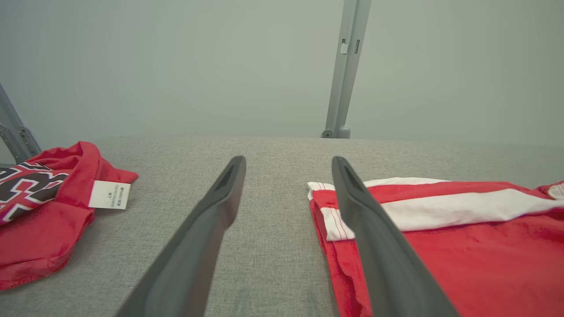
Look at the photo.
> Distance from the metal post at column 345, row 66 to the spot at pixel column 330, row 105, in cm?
11.5
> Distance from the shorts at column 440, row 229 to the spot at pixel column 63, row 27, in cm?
84.7
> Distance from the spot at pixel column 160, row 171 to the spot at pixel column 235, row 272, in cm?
17.3
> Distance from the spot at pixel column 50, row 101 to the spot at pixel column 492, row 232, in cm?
98.8
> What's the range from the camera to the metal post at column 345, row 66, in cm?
60.4
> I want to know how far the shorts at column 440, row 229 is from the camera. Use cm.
19.1
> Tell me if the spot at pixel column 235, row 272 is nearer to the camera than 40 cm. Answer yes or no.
Yes
